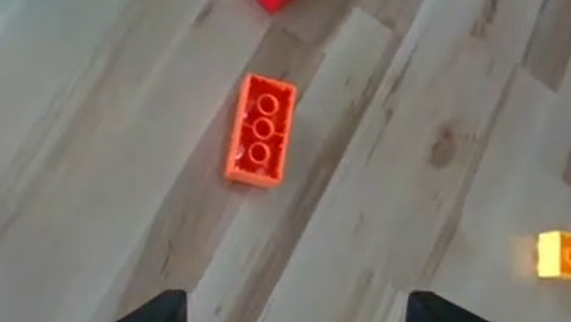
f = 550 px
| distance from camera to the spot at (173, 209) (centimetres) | 34 |
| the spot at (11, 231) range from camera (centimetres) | 30 |
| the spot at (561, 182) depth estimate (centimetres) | 44 |
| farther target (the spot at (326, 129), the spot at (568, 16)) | spot at (568, 16) |
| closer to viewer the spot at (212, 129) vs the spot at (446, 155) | spot at (212, 129) |
